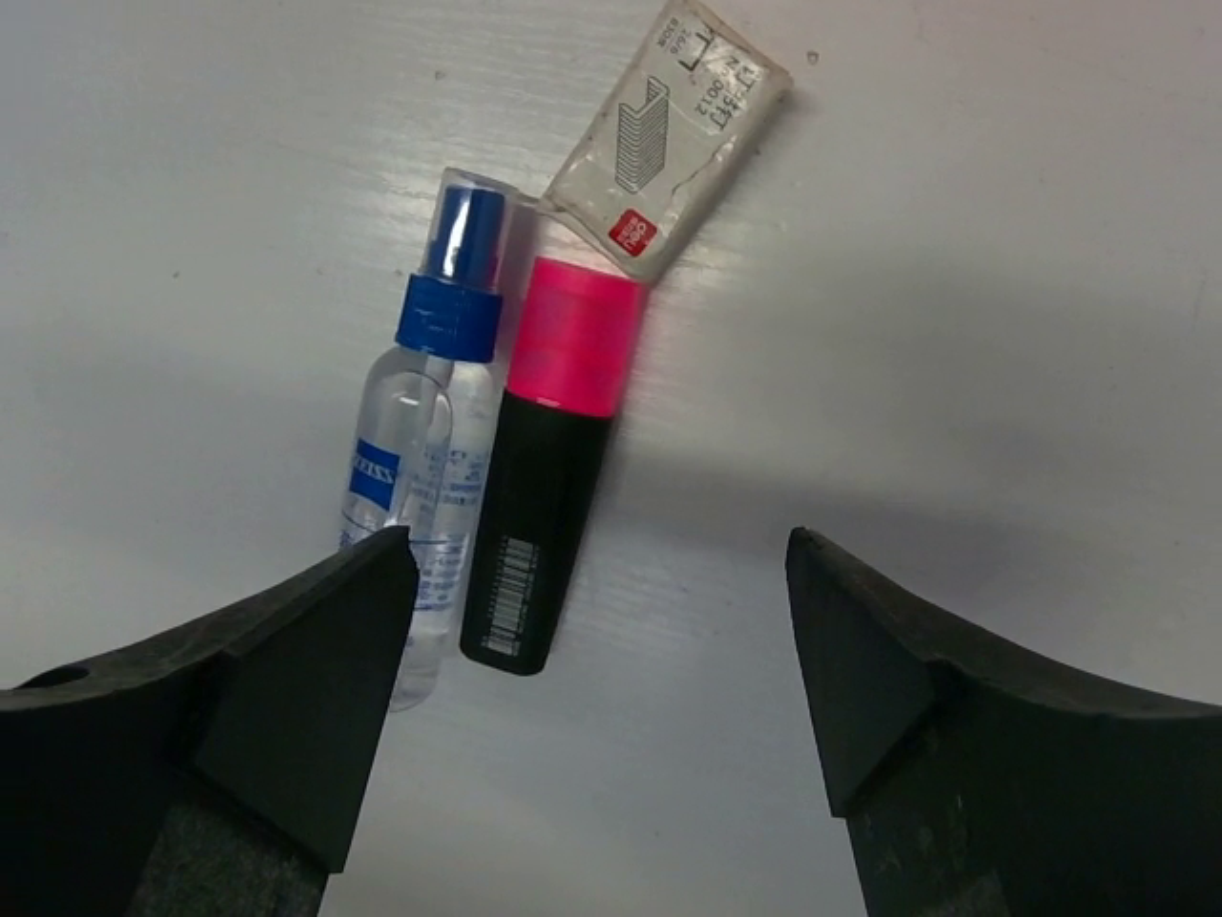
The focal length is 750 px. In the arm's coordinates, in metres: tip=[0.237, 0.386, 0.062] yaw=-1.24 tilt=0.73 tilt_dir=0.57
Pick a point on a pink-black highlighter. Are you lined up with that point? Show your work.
Pink-black highlighter: pixel (569, 363)
Spot straight below the gripper: (641, 500)
Gap right in the image: about -0.014 m
Gap up in the image: about 0.036 m
Image right, in the arm's axes = (cos(yaw), sin(yaw)) = (cos(-1.24), sin(-1.24)) = (0.325, -0.946)
Image up, in the arm's axes = (-sin(yaw), cos(yaw)) = (0.946, 0.325)
Move = gap right * image right + gap up * image up = -0.014 * (0.325, -0.946) + 0.036 * (0.946, 0.325) = (0.030, 0.025) m
Target = tip + move = (0.237, 0.386) + (0.030, 0.025) = (0.267, 0.411) m
Distance to move = sqrt(0.030^2 + 0.025^2) = 0.039 m
Lined up (within 0.02 m)? 0.039 >= 0.02, so no
